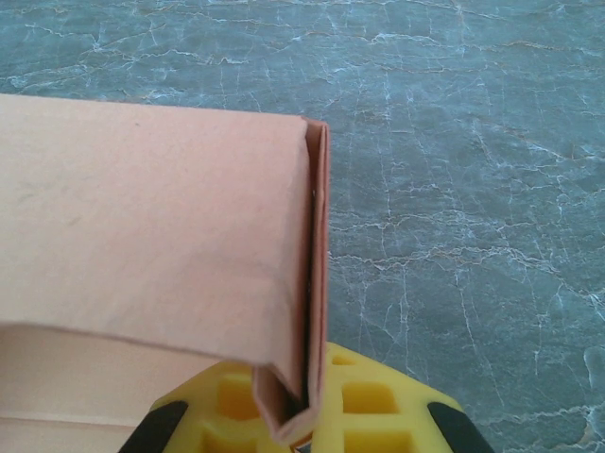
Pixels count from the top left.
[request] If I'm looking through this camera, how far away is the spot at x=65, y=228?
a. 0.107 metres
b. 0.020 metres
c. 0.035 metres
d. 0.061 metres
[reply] d. 0.061 metres
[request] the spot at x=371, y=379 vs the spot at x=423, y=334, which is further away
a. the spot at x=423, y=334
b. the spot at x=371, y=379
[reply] a. the spot at x=423, y=334
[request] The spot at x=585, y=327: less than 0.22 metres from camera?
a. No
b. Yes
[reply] b. Yes
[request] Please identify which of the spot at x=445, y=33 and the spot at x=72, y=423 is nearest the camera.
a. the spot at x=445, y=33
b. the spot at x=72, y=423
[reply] b. the spot at x=72, y=423
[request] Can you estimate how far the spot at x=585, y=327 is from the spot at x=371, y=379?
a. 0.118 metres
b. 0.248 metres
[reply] a. 0.118 metres
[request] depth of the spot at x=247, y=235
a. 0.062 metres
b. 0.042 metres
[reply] a. 0.062 metres
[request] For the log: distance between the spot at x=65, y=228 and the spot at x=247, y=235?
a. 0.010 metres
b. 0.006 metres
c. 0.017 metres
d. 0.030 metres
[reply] d. 0.030 metres
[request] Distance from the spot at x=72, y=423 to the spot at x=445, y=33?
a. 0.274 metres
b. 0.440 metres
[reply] a. 0.274 metres
